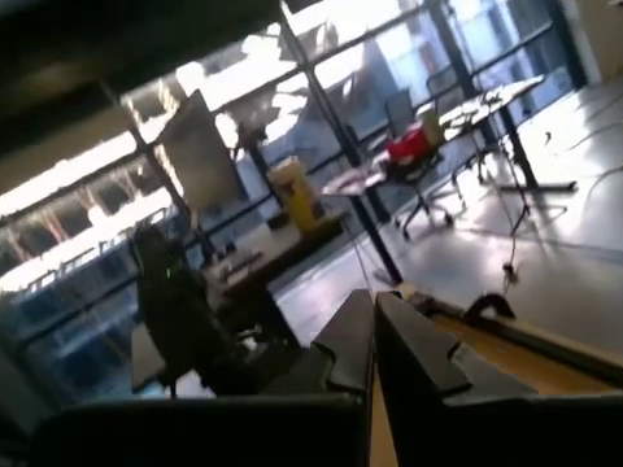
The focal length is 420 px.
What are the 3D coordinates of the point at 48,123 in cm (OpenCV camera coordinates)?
(-201.8, -84.3, 334.5)

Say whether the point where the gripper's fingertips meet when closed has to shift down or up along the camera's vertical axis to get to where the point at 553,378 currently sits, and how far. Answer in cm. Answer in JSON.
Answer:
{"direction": "down", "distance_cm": 17.5}

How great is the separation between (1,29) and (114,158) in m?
1.08

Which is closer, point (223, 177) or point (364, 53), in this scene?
point (223, 177)

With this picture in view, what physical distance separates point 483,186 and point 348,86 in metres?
1.62

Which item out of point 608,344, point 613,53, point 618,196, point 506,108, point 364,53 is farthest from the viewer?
point 613,53

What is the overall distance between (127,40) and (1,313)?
234.4cm

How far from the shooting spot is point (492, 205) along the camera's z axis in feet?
11.48

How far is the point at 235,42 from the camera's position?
145.17 inches

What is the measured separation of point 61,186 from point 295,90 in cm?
211.4

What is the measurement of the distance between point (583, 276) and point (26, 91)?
3797 mm

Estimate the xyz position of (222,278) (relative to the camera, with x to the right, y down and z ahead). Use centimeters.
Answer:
(-28.3, 14.4, 137.3)

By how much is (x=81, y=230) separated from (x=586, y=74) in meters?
5.60

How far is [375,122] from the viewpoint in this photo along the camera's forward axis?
4225 millimetres

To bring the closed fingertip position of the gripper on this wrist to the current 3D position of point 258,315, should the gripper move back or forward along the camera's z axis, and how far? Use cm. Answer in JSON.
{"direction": "forward", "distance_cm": 113.5}

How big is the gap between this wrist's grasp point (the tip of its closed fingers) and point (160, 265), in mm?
501

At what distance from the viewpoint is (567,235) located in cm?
252.0

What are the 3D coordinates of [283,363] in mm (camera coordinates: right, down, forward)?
(-31, 150, 488)

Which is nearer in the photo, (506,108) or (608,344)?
(608,344)

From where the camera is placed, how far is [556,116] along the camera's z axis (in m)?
4.58

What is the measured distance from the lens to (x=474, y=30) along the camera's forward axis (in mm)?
4382

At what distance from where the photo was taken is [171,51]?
11.461ft

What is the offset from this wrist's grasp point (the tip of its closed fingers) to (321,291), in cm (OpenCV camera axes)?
(6.9, 46.5, 342.8)

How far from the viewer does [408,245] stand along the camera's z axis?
364.1 centimetres

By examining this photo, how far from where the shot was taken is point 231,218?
3569 mm

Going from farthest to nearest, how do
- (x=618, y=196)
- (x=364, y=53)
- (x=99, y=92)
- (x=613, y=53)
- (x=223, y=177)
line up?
(x=613, y=53)
(x=364, y=53)
(x=99, y=92)
(x=618, y=196)
(x=223, y=177)

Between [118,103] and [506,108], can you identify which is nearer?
[506,108]
